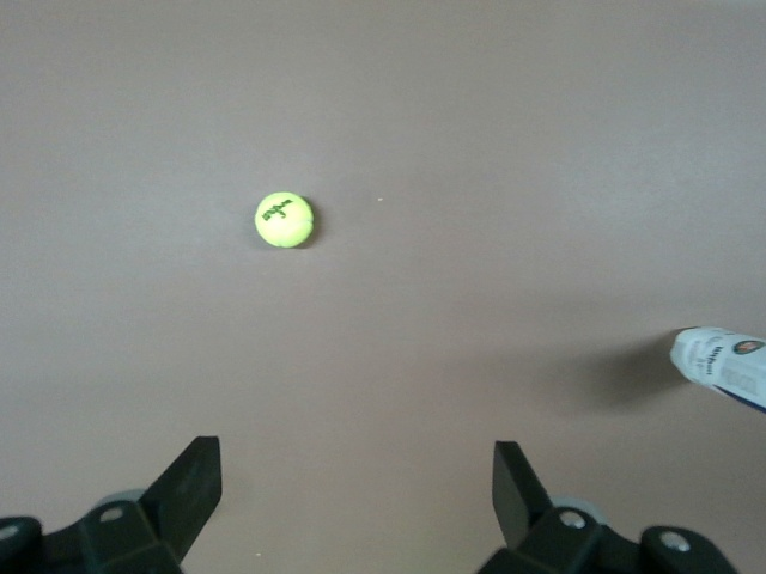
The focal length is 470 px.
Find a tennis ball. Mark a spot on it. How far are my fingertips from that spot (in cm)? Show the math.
Where the fingertips would meet: at (357, 467), depth ≈ 16.4 cm
Tennis ball: at (283, 214), depth ≈ 55.3 cm
Ahead = object depth - fingertip depth = 55.3 - 16.4 = 38.9 cm
Right of the fingertips ≈ -11.3 cm
Down from the fingertips ≈ -15.5 cm
Distance = √(ahead² + right² + down²) = √(38.9² + (-11.3)² + (-15.5)²) = 43.4 cm
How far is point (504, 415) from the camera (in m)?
0.629
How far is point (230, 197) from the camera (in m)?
0.614
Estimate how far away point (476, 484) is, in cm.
64.0
